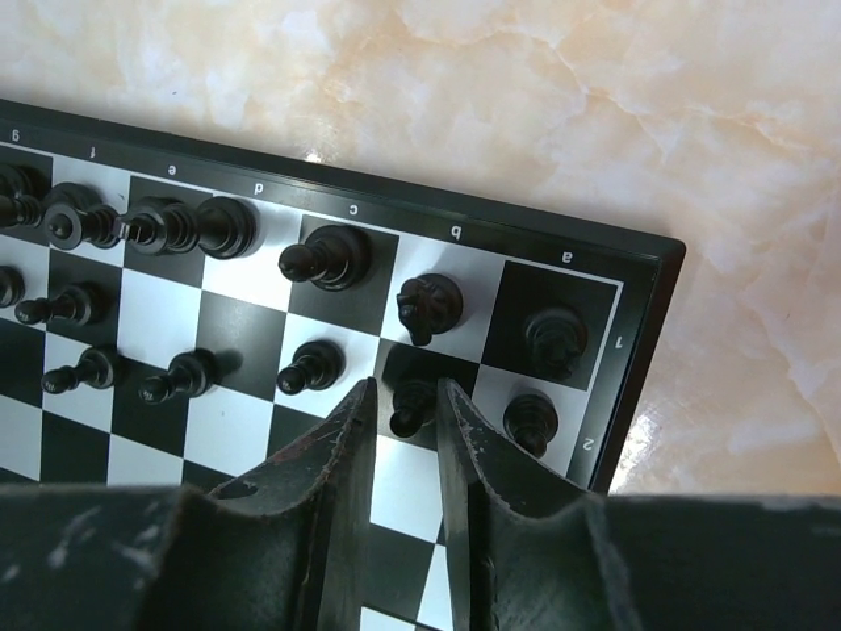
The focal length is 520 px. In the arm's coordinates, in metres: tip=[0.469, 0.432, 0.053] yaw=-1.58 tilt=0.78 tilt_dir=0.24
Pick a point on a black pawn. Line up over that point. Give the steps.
Black pawn: at (317, 367)
Where the gripper would land: (413, 384)
Error right in the image ≈ -0.028 m
Error up in the image ≈ 0.005 m
Image right, in the arm's axes = (cos(yaw), sin(yaw)) = (cos(-1.58), sin(-1.58)) = (-0.009, -1.000)
Image up, in the arm's axes = (-sin(yaw), cos(yaw)) = (1.000, -0.009)
Move = error right * image right + error up * image up = -0.028 * (-0.009, -1.000) + 0.005 * (1.000, -0.009) = (0.005, 0.028) m
Target = tip + move = (0.469, 0.432) + (0.005, 0.028) = (0.474, 0.460) m
Distance to move = sqrt(0.005^2 + 0.028^2) = 0.028 m
Lined up before moving (within 0.02 m)? 0.028 >= 0.02, so no
